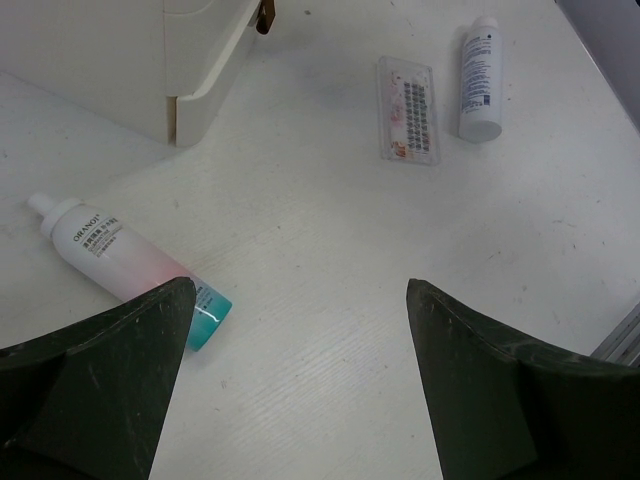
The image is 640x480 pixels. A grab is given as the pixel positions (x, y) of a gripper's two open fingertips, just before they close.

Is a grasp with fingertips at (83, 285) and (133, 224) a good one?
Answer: Yes

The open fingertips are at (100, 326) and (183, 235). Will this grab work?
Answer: Yes

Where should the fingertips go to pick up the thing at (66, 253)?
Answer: [[70, 284], [133, 216]]

